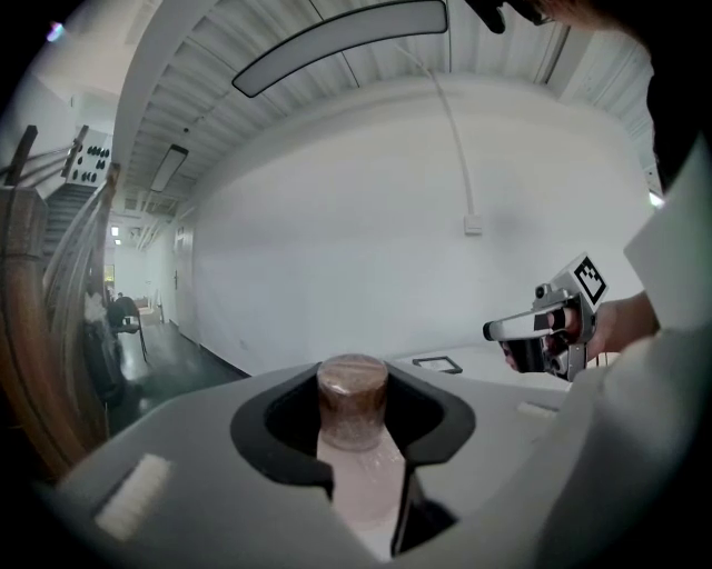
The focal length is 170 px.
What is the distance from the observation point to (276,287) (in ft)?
3.971

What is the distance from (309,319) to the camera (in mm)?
1105

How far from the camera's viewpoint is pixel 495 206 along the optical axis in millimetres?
677

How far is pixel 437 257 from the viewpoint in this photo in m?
0.803

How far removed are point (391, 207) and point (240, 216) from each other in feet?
4.648

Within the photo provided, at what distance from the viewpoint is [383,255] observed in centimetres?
90.8

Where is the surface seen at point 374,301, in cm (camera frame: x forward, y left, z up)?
(93.5, -11.4, -10.9)

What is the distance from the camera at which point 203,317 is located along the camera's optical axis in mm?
1790

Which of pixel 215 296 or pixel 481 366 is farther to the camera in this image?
pixel 215 296

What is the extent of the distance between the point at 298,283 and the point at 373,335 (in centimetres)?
60.4

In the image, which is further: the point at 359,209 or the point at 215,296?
the point at 215,296

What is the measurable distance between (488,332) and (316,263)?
100.4 centimetres

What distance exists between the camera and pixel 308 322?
1108mm

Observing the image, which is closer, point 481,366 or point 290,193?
point 481,366

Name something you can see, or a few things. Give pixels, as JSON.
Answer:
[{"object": "bottle", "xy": [354, 406]}]

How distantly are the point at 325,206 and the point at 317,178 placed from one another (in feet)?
0.796

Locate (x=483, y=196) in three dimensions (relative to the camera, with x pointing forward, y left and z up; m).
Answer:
(0.697, -0.680, 0.456)

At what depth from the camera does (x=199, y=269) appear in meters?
1.779
